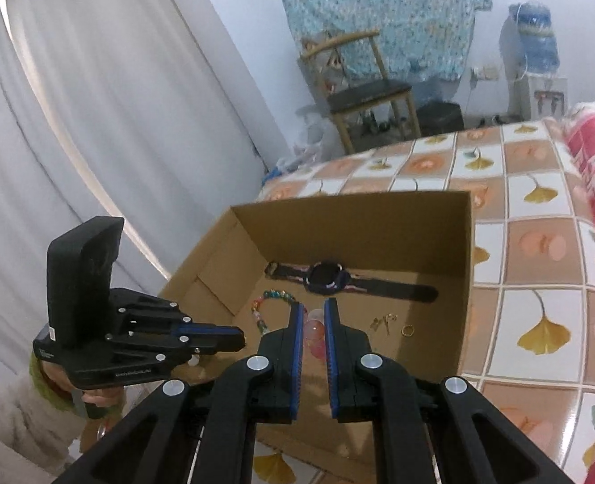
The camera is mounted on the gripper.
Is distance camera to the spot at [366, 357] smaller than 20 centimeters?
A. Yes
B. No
A. Yes

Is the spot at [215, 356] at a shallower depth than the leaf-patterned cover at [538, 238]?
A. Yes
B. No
B. No

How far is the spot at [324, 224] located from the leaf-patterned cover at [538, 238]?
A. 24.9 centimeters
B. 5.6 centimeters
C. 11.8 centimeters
A. 24.9 centimeters

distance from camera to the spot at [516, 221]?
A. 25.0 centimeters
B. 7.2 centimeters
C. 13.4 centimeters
A. 25.0 centimeters

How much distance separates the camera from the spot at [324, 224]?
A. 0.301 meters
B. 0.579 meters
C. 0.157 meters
A. 0.301 meters

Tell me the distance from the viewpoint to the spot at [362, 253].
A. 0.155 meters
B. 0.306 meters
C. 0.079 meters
B. 0.306 meters

